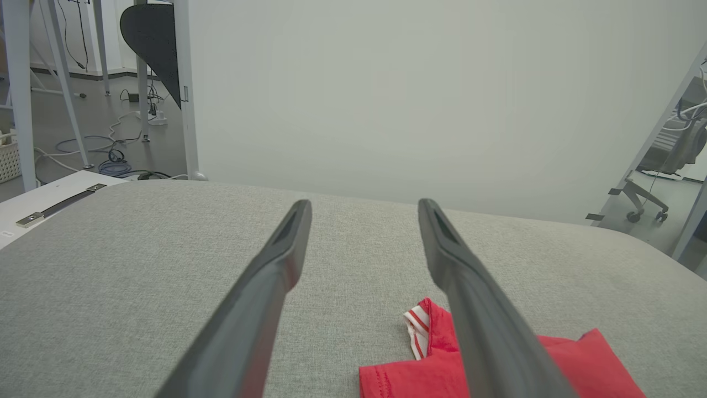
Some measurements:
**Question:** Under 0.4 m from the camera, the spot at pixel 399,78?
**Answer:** nope

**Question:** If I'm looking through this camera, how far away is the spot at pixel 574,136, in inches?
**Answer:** approximately 27.1 in

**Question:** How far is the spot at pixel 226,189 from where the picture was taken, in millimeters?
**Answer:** approximately 430 mm

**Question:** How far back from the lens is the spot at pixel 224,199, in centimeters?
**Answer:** approximately 40.1 cm

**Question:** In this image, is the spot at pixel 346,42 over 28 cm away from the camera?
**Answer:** yep

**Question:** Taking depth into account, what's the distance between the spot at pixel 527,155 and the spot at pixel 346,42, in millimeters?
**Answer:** approximately 545 mm

